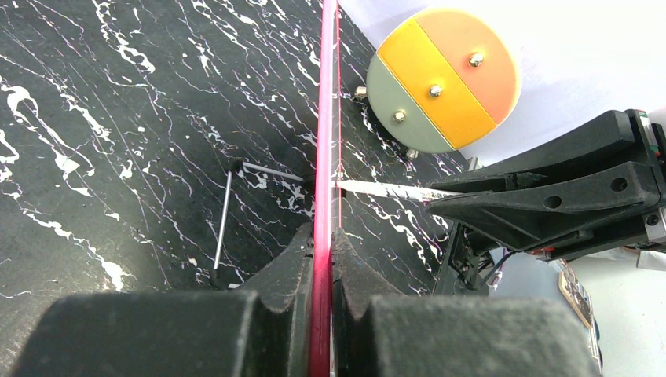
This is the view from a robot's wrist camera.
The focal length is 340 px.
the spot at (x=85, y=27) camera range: 14.5 inches
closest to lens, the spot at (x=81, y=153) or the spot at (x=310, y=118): The spot at (x=81, y=153)
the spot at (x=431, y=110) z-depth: 22.9 inches
